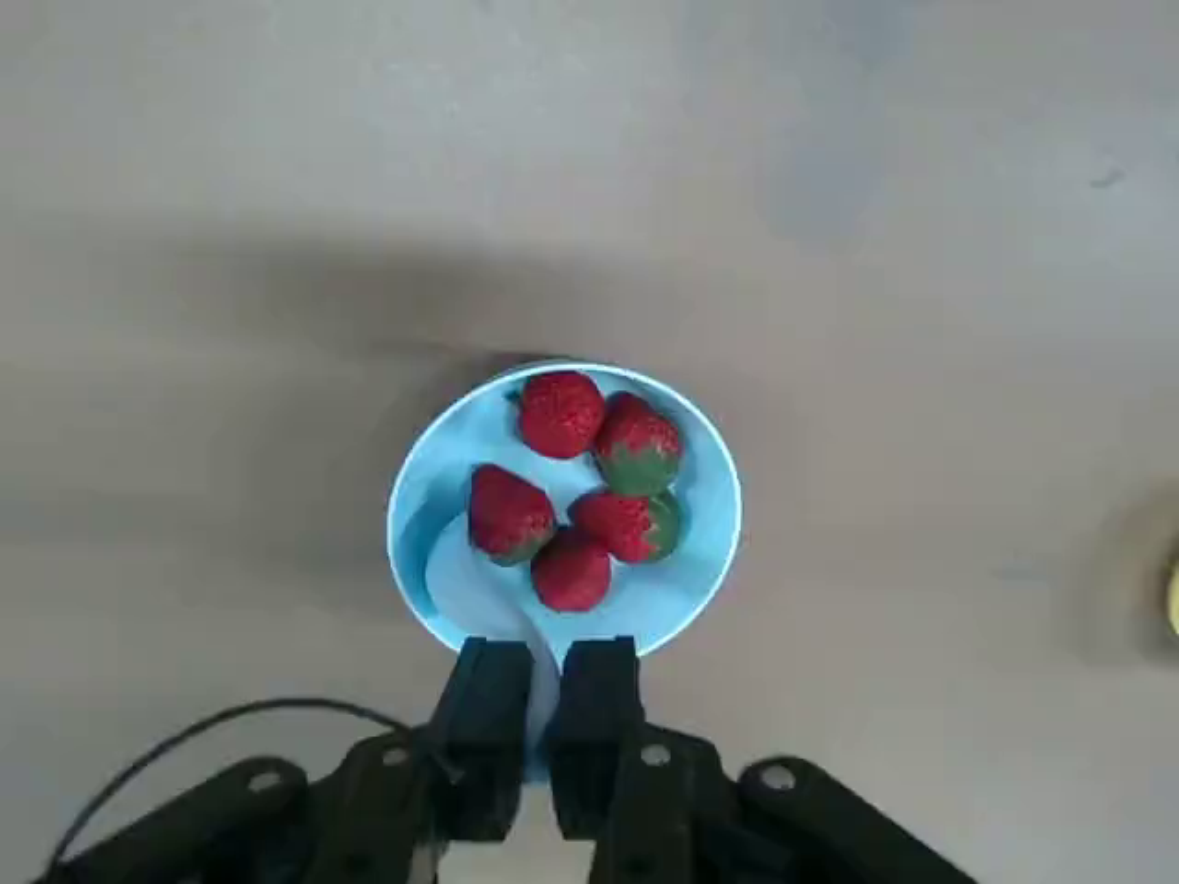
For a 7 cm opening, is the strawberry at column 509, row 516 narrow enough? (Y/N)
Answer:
Y
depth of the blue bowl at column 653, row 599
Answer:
27.3 cm
